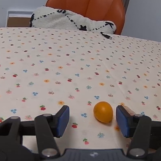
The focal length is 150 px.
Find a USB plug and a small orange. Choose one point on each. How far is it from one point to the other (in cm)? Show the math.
USB plug: pixel (107, 36), depth ≈ 46.1 cm
Small orange: pixel (103, 112), depth ≈ 17.3 cm
Gap in the image plane ≈ 16.5 cm
Depth gap = 46.1 − 17.3 = 28.8 cm
Straight-line distance = √(gap in the image plane² + depth gap²) = √(16.5² + 28.8²) = 33.2 cm
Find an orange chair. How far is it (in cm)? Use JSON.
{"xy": [88, 3], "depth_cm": 86.7}
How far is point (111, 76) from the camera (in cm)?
27.4
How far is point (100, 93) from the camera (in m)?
0.229
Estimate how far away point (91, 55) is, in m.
0.333
